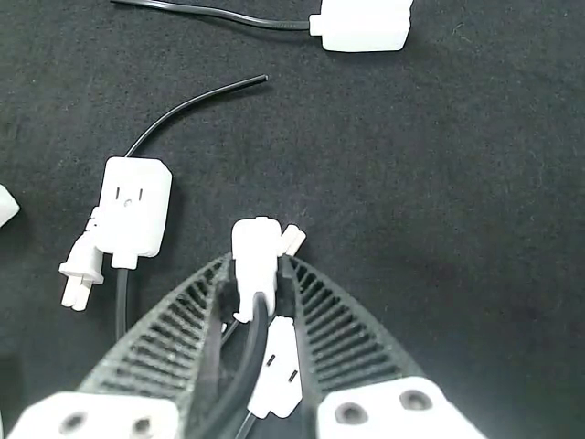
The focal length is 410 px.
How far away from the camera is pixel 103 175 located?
9.25 inches

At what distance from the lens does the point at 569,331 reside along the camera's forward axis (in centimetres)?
19.6

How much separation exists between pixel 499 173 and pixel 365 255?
85mm

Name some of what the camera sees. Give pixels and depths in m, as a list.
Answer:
- plug (256, 239): 0.131 m

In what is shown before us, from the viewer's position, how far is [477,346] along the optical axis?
197 millimetres

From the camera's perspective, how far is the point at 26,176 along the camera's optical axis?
238mm

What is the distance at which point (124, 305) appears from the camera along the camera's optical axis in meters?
0.210

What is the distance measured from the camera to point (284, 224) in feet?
0.723

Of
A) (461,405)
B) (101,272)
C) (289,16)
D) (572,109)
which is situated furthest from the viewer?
(289,16)

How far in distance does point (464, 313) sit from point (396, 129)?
10.3 cm

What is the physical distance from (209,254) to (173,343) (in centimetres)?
12.6

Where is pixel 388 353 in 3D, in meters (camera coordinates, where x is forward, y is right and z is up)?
(0.089, 0.022, -0.030)

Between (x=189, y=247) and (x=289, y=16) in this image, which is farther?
(x=289, y=16)

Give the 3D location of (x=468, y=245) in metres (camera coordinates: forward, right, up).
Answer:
(0.211, 0.092, -0.016)

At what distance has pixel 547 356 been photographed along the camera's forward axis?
0.194 meters

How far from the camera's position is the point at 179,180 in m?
0.231

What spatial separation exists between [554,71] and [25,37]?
0.325 meters

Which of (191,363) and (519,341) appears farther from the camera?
(519,341)
